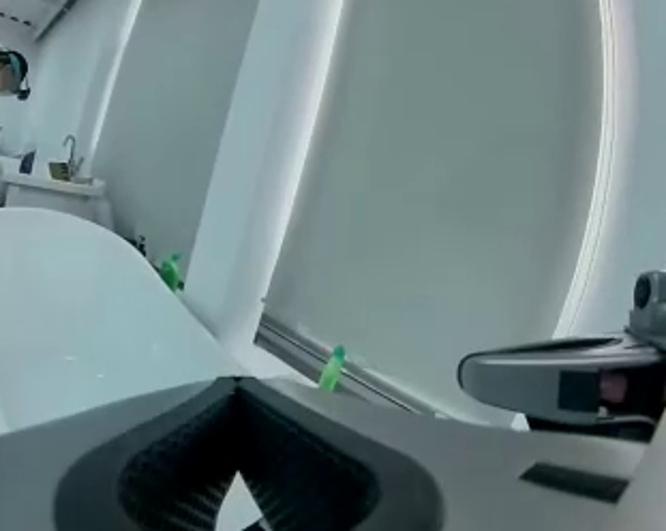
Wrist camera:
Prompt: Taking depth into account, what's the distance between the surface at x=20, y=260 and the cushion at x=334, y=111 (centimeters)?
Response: Cushion not found.

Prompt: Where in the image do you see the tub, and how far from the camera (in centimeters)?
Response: x=61, y=302, 88.9 centimetres

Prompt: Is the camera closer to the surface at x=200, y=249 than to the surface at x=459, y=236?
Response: No.

